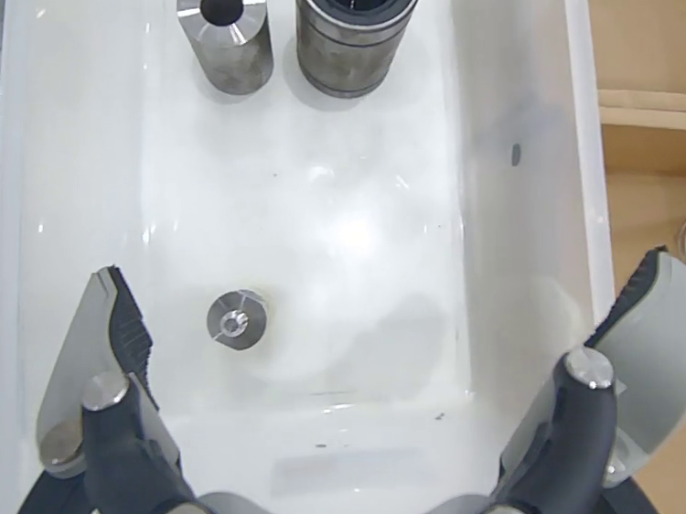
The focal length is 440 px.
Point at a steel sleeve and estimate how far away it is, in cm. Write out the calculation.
Location: (225, 31)
Endpoints: (192, 48), (267, 11)
Span in the image = √((267 − 192)² + (48 − 11)²) = 84 px
True span ≈ 3.7 cm
Distance from the camera = focal length × true span ÷ span in the image = 440 × 3.7 ÷ 84 = 19.4 cm
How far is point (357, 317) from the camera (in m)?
0.24
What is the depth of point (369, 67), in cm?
20.7
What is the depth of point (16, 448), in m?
0.12
